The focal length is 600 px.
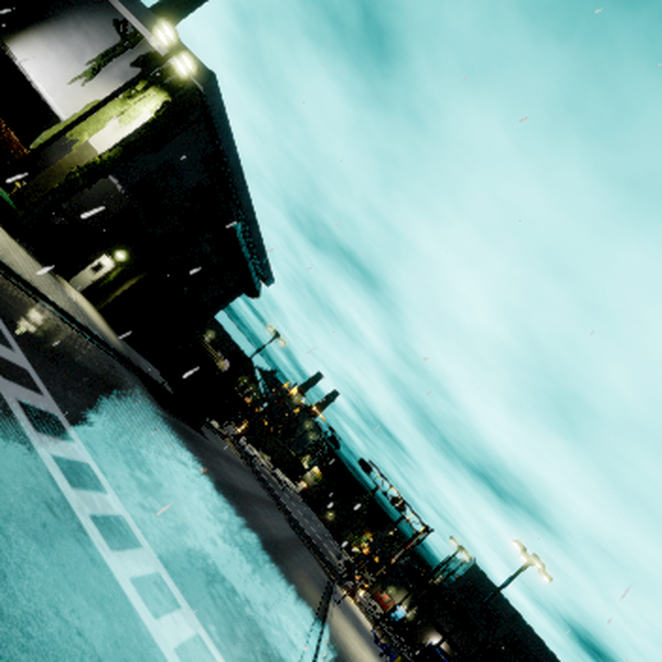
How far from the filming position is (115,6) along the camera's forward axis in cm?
2654

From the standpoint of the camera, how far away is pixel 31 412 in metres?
11.7

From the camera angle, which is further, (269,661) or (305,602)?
(305,602)

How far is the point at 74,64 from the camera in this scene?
84.5ft

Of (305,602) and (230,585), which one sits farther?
(305,602)

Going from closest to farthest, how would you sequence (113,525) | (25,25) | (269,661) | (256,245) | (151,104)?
(113,525)
(269,661)
(151,104)
(25,25)
(256,245)

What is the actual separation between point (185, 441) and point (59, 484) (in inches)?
776

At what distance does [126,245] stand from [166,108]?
28.7 feet

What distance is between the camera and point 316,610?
2980 centimetres

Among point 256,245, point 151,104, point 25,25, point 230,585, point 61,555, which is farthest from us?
point 256,245

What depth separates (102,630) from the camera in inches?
323

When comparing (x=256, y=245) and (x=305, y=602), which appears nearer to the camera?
(x=305, y=602)

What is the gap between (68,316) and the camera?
2301 cm

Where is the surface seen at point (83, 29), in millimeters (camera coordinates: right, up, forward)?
(-11534, 13974, 26376)

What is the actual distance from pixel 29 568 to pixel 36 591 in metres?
0.35

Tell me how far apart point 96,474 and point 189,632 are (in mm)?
3889

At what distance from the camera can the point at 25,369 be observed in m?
13.4

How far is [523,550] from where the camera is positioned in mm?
32466

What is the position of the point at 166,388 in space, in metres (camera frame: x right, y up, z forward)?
(-10.47, -3.50, 36.53)

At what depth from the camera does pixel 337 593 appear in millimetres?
43729

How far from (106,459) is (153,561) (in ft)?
10.6

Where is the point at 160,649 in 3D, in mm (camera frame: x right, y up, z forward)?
(-2826, -5158, 9580)

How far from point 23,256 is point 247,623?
1619 centimetres
